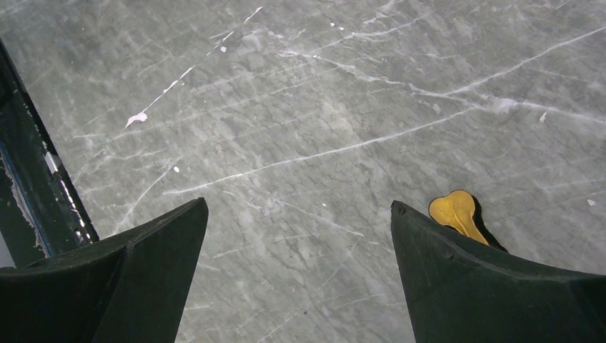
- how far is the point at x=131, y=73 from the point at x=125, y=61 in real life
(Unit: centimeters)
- 1.9 cm
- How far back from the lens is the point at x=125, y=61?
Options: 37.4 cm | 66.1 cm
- 37.4 cm
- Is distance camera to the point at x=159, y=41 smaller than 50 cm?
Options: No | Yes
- Yes
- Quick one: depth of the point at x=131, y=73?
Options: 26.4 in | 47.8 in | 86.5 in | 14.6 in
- 14.6 in
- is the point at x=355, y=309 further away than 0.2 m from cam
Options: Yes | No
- Yes
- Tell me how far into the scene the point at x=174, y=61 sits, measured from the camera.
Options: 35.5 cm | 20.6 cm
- 35.5 cm
